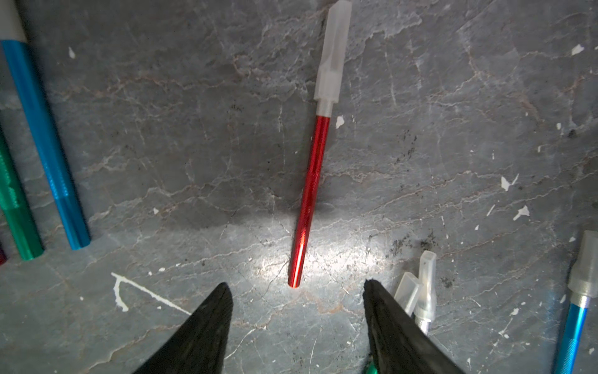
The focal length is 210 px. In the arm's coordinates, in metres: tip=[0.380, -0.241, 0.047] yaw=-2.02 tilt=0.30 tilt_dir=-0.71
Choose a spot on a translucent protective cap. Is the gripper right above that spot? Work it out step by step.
Translucent protective cap: pixel (410, 289)
Spot straight below the gripper: (294, 261)
Gap right in the picture ~ 0.071 m
Gap up in the picture ~ -0.019 m
Picture right, in the arm's axes = (cos(yaw), sin(yaw)) = (cos(-2.02), sin(-2.02)) = (-0.434, -0.901)
Picture up, in the arm's axes = (-sin(yaw), cos(yaw)) = (0.901, -0.434)
Move = gap right * picture right + gap up * picture up = 0.071 * (-0.434, -0.901) + (-0.019) * (0.901, -0.434) = (-0.048, -0.056) m
New position = tip + move = (0.380, -0.241) + (-0.048, -0.056) = (0.332, -0.297) m
Length of the move = sqrt((-0.048)**2 + (-0.056)**2) = 0.074 m
Lined up (within 0.02 m)? 0.074 >= 0.02, so no
